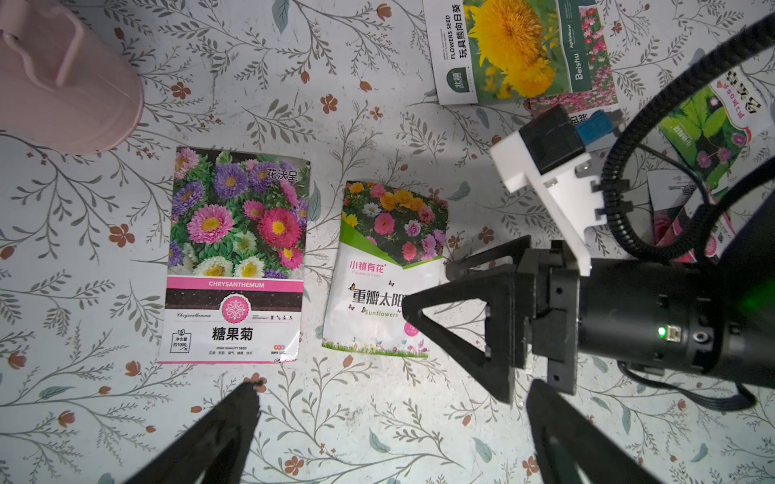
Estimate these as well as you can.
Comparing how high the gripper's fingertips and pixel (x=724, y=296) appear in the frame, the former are lower.
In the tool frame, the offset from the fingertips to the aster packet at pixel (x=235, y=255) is 5.3 in to the left, 1.2 in down and 5.9 in forward.
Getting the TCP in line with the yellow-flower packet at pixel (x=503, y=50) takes 4.9 in to the right and 5.0 in up.
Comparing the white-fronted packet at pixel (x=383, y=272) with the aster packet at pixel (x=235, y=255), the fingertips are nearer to the white-fronted packet.
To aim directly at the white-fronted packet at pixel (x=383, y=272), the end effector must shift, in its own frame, down.
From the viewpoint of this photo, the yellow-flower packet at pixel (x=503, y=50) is 11.4 in away.
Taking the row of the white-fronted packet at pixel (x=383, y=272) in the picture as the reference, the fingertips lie below it.
